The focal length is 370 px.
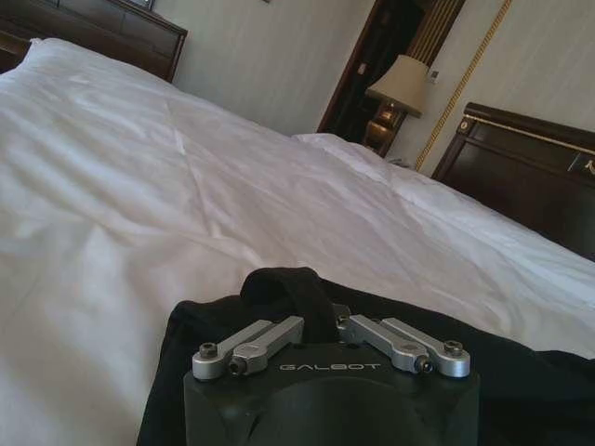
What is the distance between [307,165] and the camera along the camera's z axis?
3.305ft

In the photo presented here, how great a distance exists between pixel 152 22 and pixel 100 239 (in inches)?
109.20

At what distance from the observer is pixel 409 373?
12.2cm

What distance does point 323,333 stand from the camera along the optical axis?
0.168 m

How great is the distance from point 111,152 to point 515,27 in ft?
8.371

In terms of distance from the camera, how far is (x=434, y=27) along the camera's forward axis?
8.915 ft

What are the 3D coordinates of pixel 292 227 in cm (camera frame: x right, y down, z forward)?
(-1.0, -0.1, 52.5)

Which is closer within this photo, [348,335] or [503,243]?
[348,335]

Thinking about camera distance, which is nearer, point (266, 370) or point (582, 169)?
point (266, 370)

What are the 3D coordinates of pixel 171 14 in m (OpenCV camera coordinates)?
(-1.029, -1.718, 2.923)

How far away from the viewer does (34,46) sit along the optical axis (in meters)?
1.134

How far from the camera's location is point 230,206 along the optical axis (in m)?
0.464

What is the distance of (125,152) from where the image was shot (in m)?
0.500

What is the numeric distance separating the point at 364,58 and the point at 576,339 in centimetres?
348.5

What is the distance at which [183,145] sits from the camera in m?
0.645

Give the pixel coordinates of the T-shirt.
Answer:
(520,371)

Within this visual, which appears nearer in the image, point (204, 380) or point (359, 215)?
point (204, 380)

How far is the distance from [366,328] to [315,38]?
3.782 m
